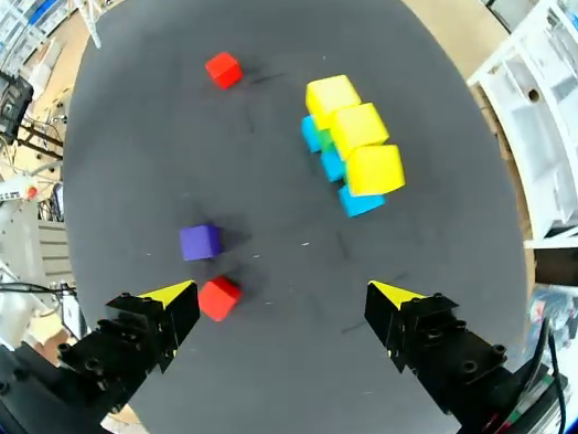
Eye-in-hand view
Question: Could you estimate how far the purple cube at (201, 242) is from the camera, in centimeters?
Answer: ~20.1 centimeters

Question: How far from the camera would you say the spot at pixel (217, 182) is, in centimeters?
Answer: ~23.6 centimeters

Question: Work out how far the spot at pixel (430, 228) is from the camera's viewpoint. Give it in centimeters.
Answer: ~22.2 centimeters

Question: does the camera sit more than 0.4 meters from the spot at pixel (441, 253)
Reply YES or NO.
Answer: NO

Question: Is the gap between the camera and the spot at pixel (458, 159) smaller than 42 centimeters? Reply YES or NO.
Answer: YES

